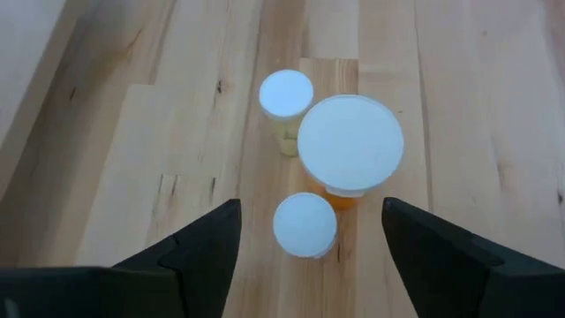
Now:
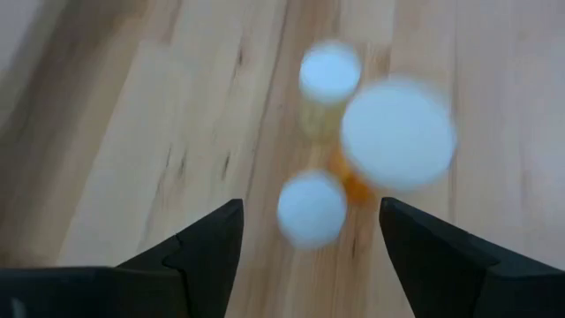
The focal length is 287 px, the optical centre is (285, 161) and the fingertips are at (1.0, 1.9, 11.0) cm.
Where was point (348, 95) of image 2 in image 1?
[303, 113]
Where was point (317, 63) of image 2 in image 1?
[274, 86]
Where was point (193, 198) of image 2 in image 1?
[185, 219]
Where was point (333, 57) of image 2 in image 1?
[288, 79]
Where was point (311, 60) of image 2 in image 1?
[267, 84]
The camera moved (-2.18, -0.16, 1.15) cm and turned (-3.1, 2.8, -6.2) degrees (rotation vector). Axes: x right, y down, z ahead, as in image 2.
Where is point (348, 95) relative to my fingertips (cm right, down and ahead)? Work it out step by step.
In image 1: (303, 113)
Lens distortion: small
Without the rotation = (303, 113) rotated by (3.1, -2.8, 6.2) degrees = (295, 99)
Shift in x = 295 - 348 = -53 px
Pixels from centre = 295 - 285 = 10 px
Depth = (focal length · move right - pixels from centre · move ahead) / shift = (287 · (-2.18) - 10 · 1.15) / (-53) = (-625.66 - 11.5) / (-53) = -637.16 / (-53) = 12.0 cm
Right of the camera = (x - centre x) · depth / focal length = (348 - 285) · 12.0 / 287 = 2.6 cm
Down from the camera = (y - centre y) · depth / focal length = (95 - 161) · 12.0 / 287 = -2.8 cm
Offset = (right, down, depth) - fingertips = (2.6, -2.8, 12.0) - (1.0, 1.9, 11.0) = (1.6, -4.7, 1.0) cm
If I closed now, would that point be between the fingertips? no
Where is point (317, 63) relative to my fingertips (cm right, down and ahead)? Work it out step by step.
In image 1: (274, 86)
Lens distortion: small
Without the rotation = (274, 86) rotated by (3.1, -2.8, 6.2) degrees = (269, 67)
Shift in x = 269 - 317 = -48 px
Pixels from centre = 269 - 285 = -16 px
Depth = (focal length · move right - pixels from centre · move ahead) / shift = (287 · (-2.18) - (-16) · 1.15) / (-48) = (-625.66 - (-18.4)) / (-48) = -607.26 / (-48) = 12.7 cm
Right of the camera = (x - centre x) · depth / focal length = (317 - 285) · 12.7 / 287 = 1.4 cm
Down from the camera = (y - centre y) · depth / focal length = (63 - 161) · 12.7 / 287 = -4.3 cm
Offset = (right, down, depth) - fingertips = (1.4, -4.3, 12.7) - (1.0, 1.9, 11.0) = (0.4, -6.2, 1.7) cm
If I closed now, would that point be between the fingertips? no
